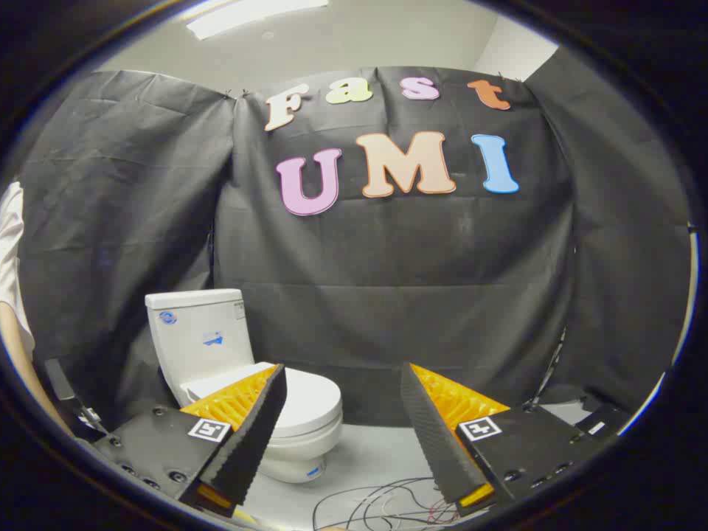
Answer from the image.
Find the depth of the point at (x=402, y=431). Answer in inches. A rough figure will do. 28 inches.
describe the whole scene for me A fisheye view shows a two-fingered gripper with black and yellow fingers in front of a white toilet. Black fabric hangs behind it with colourful letters spelling Fast UMI, and loose cables lie on the pale floor. Part of a person is visible at the left edge.
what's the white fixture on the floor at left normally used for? Disposing of human waste.
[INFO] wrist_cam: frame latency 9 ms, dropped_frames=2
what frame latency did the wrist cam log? The wrist cam logged a frame latency of 9 ms.
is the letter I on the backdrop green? No, the letter I is blue.
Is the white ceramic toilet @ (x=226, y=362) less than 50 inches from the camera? Yes.
